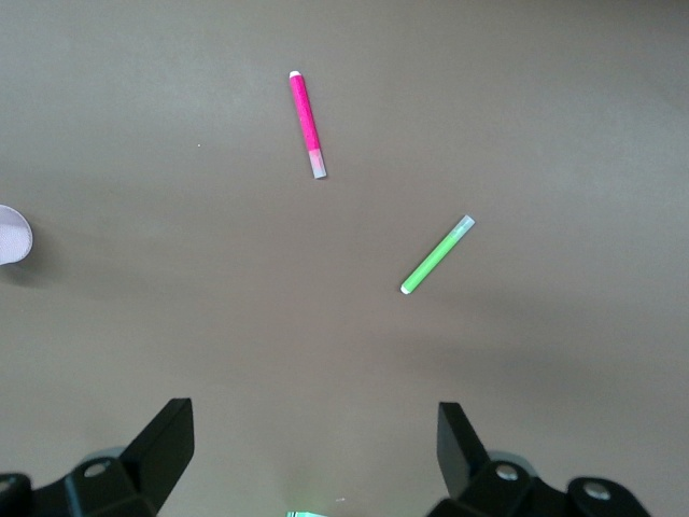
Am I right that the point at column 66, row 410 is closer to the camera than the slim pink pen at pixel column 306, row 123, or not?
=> no
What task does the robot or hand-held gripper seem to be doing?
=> It seems to be getting ready to pick up the pens or markers from the surface.
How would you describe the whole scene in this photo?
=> A plain grayish-brown surface is seen from above with a pink pen-like stick and a green one lying apart on it. A pale rounded object is cut off at the left edge, and a small bit of something green shows at the bottom edge. Two black gripper fingers reach in from the bottom corners.
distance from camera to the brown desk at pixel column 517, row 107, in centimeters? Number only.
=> 51.5
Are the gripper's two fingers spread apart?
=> Yes, there is a wide gap between the two fingers.
